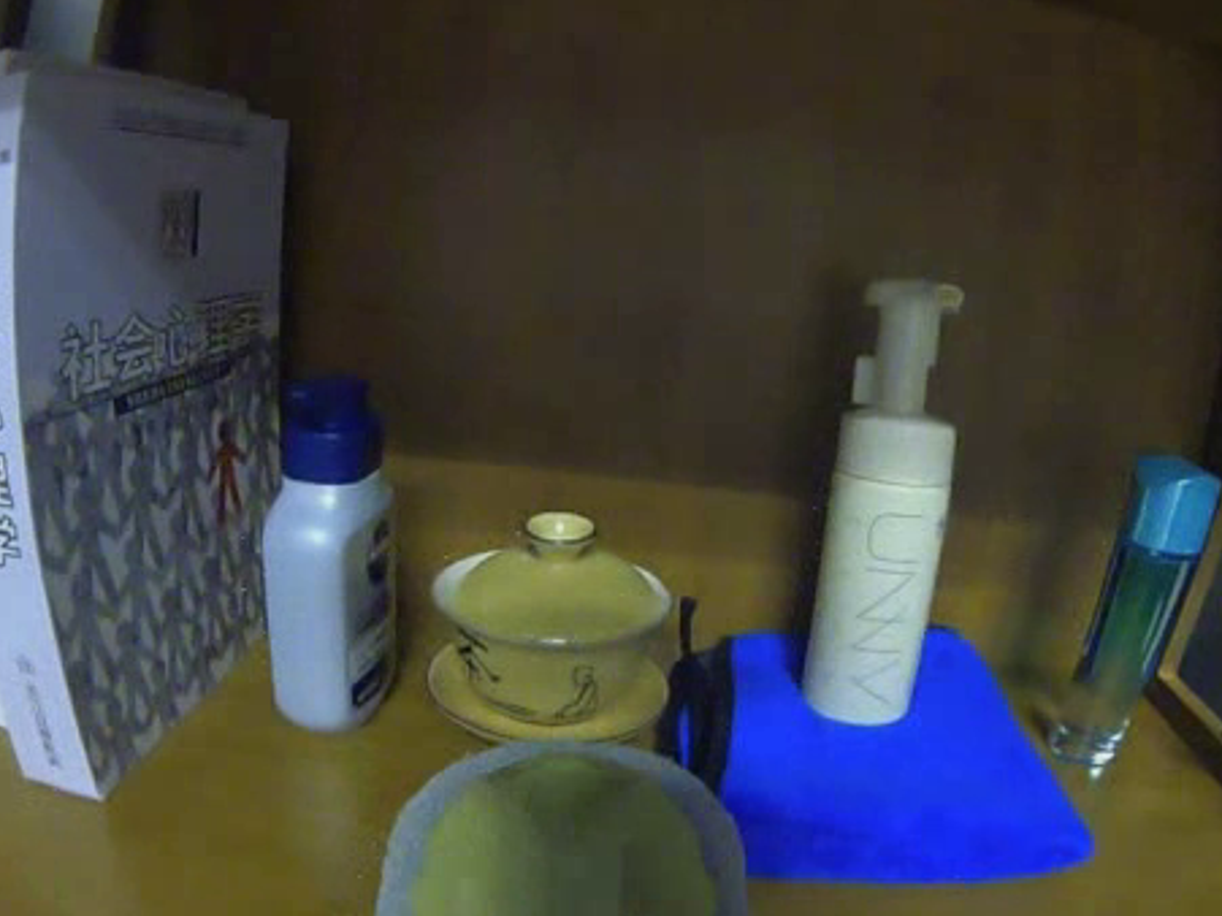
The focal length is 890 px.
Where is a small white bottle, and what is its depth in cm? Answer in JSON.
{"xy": [331, 548], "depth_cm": 28.6}
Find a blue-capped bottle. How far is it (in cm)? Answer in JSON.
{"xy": [1174, 494], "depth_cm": 27.2}
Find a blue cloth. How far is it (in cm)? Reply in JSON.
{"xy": [922, 798], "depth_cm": 27.0}
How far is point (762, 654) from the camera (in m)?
0.367
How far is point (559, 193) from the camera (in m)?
0.344
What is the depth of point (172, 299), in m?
0.270
